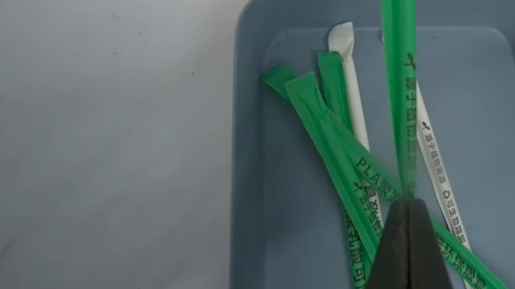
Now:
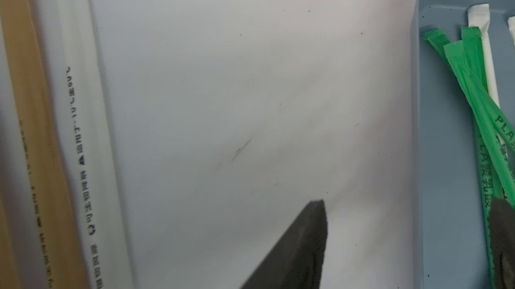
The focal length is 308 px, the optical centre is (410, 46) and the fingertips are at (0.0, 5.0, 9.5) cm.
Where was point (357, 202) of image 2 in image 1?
out of view
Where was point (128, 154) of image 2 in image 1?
out of view
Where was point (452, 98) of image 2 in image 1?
[304, 144]
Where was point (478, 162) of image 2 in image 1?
[343, 216]
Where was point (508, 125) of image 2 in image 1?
[374, 167]
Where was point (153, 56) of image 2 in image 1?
out of view
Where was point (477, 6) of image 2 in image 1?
[339, 26]
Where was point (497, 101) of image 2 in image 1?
[364, 138]
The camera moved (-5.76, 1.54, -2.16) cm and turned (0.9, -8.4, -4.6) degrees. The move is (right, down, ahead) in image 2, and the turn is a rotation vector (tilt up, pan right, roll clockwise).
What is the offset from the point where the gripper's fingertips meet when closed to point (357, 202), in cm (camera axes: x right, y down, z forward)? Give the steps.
Same point in image 1: out of view, so can't triangulate
Estimated depth: about 16.5 cm
Right of the camera: about -2.8 cm
Down from the camera: about 7.8 cm
Offset = (right, down, depth) - fingertips = (-2.8, 7.8, 16.5) - (0.0, 5.0, 9.5) = (-2.8, 2.8, 7.0) cm
Between the fingers? no
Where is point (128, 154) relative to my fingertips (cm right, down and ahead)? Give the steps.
Same point in image 1: out of view, so can't triangulate
Estimated depth: about 14.8 cm
Right of the camera: about -13.6 cm
Down from the camera: about 4.9 cm
Offset = (right, down, depth) - fingertips = (-13.6, 4.9, 14.8) - (0.0, 5.0, 9.5) = (-13.6, -0.1, 5.3) cm
Between the fingers? no
